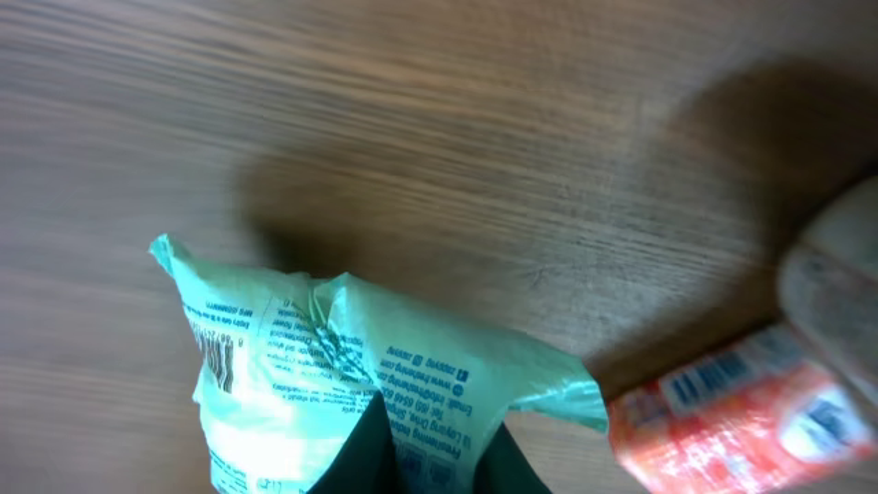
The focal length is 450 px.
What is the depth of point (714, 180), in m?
0.130
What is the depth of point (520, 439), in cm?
19.4
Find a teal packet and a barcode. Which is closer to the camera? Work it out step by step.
Teal packet: pixel (312, 343), depth ~ 9.9 cm
Barcode: pixel (720, 372), depth ~ 15.4 cm
Comparison: 9.9 < 15.4
Answer: teal packet
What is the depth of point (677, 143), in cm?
12.5
